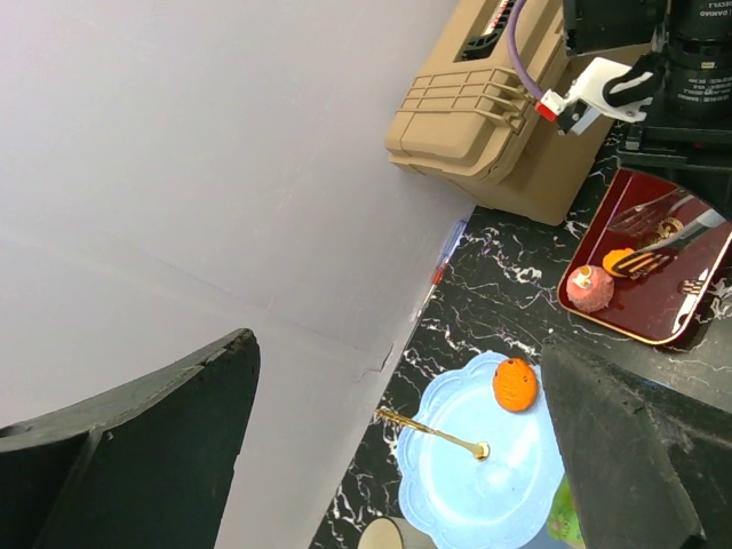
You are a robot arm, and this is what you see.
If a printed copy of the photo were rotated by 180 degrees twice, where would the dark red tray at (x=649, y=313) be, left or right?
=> Right
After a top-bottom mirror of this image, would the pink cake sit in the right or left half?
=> Right
